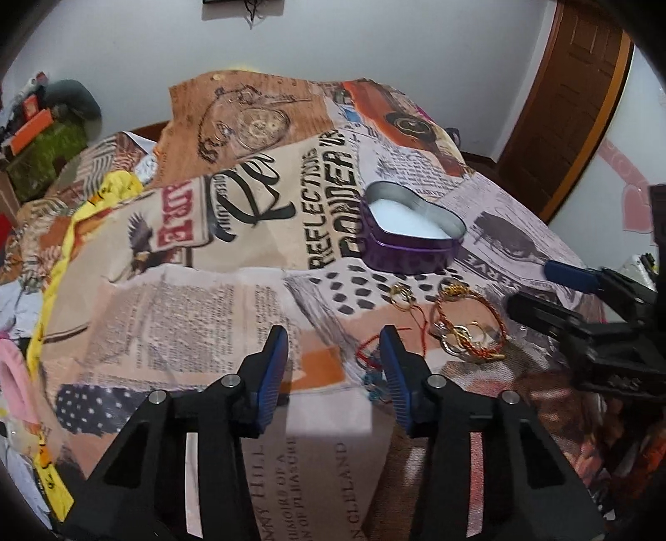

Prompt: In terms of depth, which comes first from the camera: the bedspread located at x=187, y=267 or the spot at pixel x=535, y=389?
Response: Going with the spot at pixel x=535, y=389.

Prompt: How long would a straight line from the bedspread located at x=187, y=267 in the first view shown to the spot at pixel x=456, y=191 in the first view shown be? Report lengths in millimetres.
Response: I'd say 344 mm.

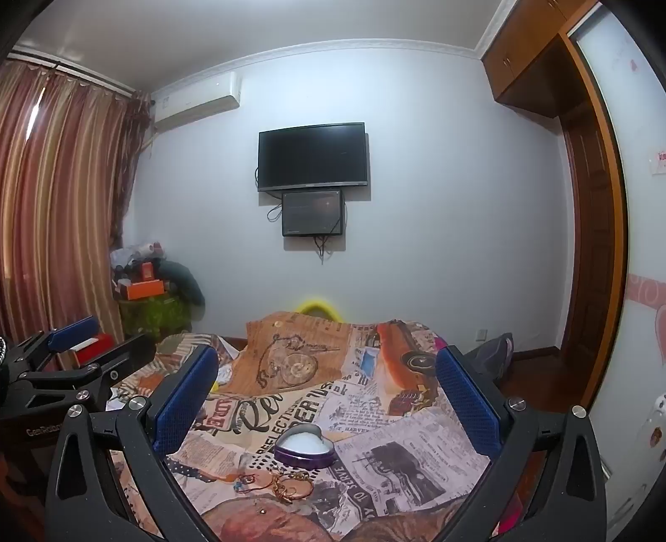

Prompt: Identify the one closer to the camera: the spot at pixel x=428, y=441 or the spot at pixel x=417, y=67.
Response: That would be the spot at pixel x=428, y=441.

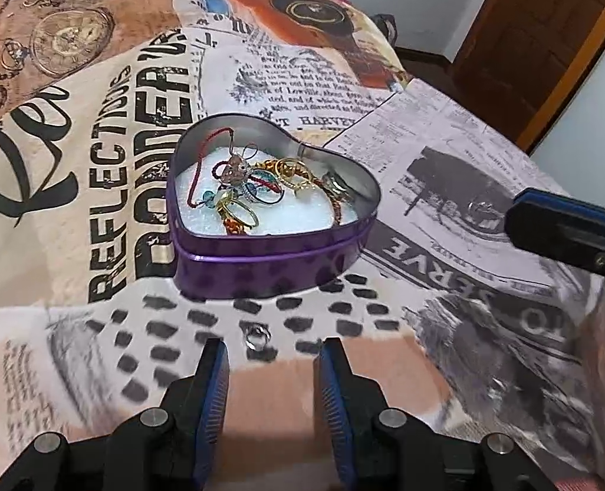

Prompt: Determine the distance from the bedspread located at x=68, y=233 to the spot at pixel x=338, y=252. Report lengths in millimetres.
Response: Somewhere around 137 mm.

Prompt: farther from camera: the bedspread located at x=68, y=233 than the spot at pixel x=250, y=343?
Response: yes

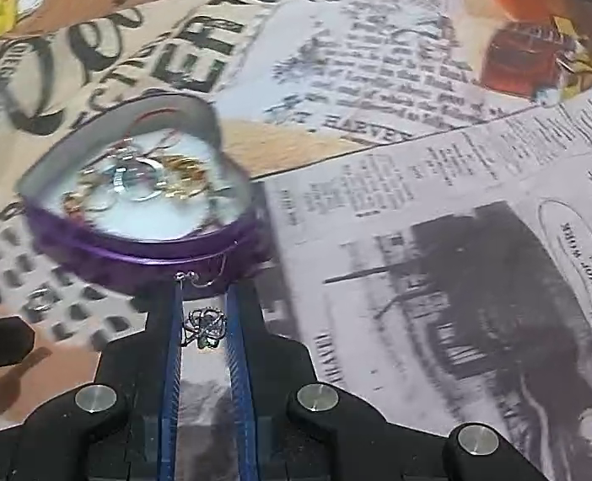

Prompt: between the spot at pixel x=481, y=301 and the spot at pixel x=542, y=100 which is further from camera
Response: That would be the spot at pixel x=542, y=100.

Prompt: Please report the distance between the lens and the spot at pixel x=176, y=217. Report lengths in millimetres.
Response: 211 mm.

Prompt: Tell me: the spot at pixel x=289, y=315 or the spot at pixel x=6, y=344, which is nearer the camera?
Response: Looks like the spot at pixel x=6, y=344.

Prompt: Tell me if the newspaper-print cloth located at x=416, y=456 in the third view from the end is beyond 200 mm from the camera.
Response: yes

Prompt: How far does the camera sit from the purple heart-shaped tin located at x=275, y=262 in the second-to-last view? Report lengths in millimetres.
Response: I'd say 138 mm.

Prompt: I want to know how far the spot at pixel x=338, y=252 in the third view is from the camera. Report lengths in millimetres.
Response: Roughly 157 mm from the viewpoint.

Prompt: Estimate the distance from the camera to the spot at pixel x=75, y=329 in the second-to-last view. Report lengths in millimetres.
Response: 128 mm or so.

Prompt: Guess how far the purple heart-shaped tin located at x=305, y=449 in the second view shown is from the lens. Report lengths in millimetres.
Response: It's about 364 mm away.

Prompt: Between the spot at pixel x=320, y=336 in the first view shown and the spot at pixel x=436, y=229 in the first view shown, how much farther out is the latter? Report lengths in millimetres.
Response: That's about 64 mm.

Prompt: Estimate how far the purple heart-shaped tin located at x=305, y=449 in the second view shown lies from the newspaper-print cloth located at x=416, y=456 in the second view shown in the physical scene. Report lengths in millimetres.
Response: Just about 197 mm.

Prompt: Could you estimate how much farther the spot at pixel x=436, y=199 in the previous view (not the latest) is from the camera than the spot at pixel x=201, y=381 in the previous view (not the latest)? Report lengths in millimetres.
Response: by 136 mm

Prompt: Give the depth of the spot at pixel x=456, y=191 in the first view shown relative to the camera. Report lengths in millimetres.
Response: I'd say 326 mm.

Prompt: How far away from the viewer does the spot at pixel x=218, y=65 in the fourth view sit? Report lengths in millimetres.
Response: It's 313 mm away.

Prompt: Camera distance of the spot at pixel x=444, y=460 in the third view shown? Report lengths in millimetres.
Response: I'd estimate 67 mm.

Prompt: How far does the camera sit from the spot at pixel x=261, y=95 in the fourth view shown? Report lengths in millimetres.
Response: Maybe 295 mm.

